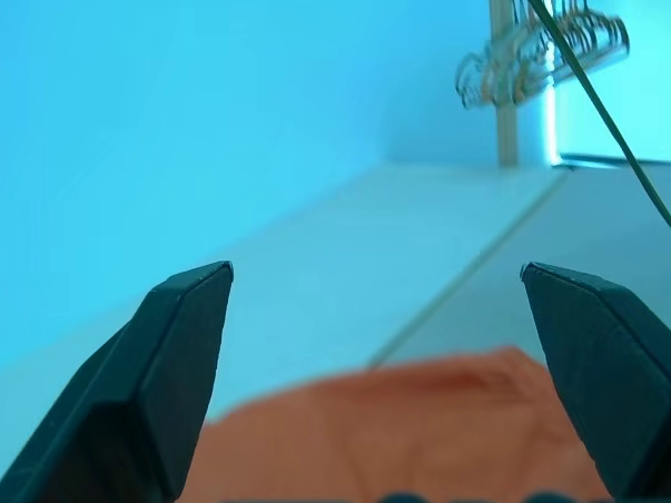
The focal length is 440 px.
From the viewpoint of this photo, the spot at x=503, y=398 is 290 mm away.
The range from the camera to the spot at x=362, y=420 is 293 mm.
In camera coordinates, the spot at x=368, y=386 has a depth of 313 mm.
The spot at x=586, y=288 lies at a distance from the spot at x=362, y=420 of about 239 mm.
